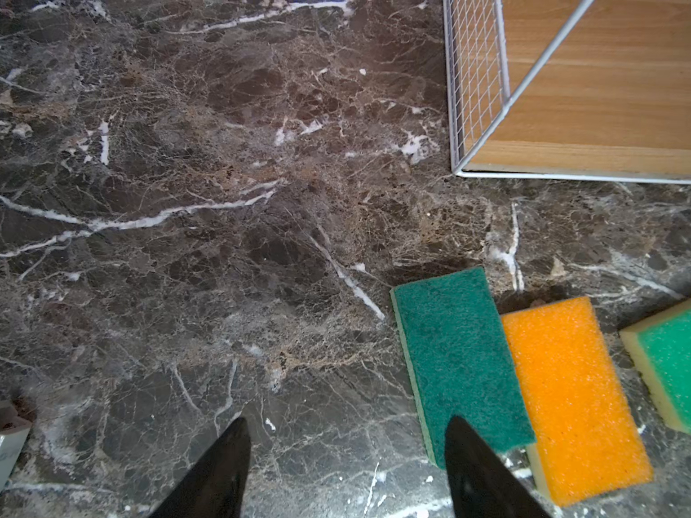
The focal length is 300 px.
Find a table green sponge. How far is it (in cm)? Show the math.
Location: (459, 360)
Edge pixels: (410, 380), (510, 352)
Apparent span = sqrt((510 - 410)^2 + (380 - 352)^2) = 104 px
Actual span: about 7.4 cm
Distance from the camera = focal length * actual span / apparent span = 300 * 7.4 / 104 = 21.3 cm
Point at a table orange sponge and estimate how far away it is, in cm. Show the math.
Location: (573, 401)
Edge pixels: (528, 413), (620, 385)
Apparent span = sqrt((620 - 528)^2 + (413 - 385)^2) = 96 px
Actual span: about 7.0 cm
Distance from the camera = focal length * actual span / apparent span = 300 * 7.0 / 96 = 21.9 cm
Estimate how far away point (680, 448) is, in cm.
22.2
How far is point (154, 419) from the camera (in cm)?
21.6
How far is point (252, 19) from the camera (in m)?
0.29
